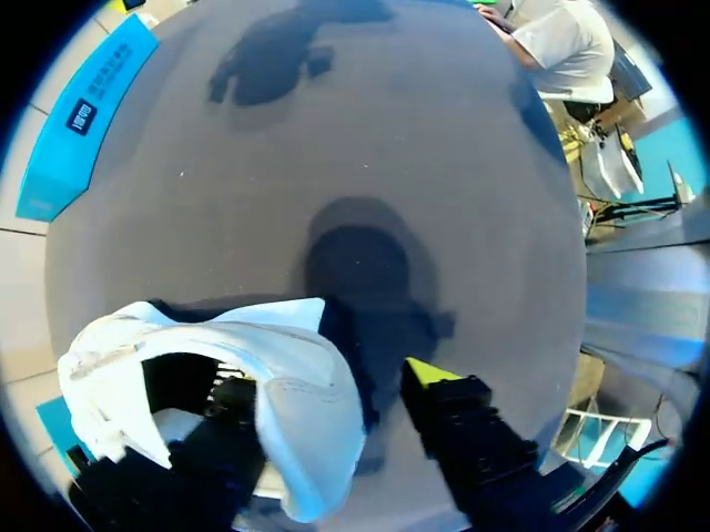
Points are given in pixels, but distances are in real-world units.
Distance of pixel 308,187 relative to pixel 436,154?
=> About 10.1 centimeters apart.
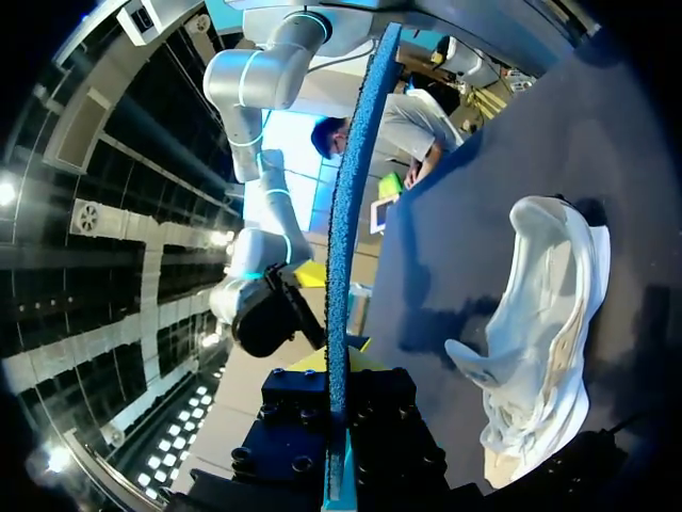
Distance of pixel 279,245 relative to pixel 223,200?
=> About 666.1 centimeters apart.
